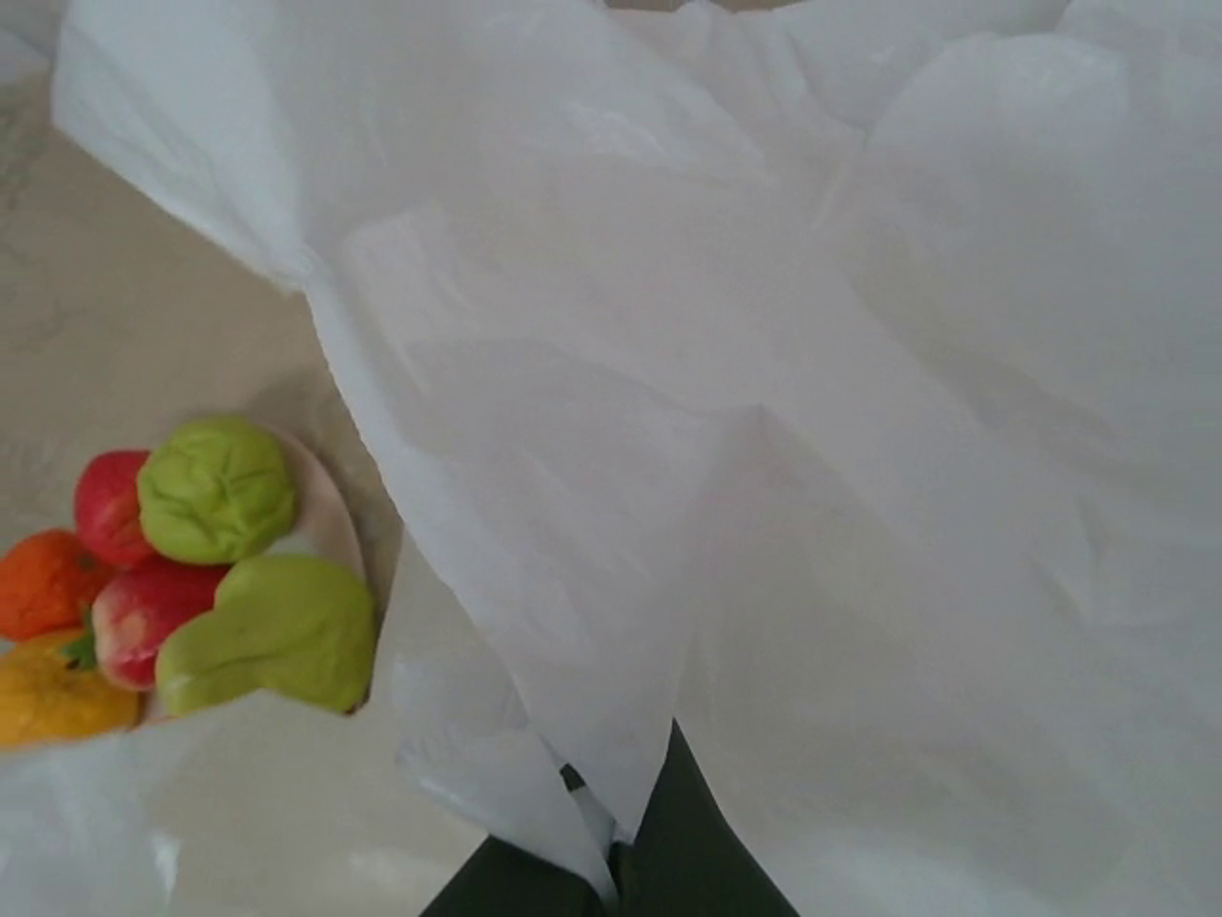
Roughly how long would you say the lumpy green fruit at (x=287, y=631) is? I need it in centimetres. 7.4 cm
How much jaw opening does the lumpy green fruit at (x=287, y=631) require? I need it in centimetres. 5.3 cm
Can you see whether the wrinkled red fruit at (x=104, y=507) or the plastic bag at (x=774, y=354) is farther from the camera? the wrinkled red fruit
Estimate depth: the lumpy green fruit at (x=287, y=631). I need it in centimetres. 29.1 cm
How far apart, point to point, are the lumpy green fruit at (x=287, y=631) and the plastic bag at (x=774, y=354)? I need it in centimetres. 21.2 cm
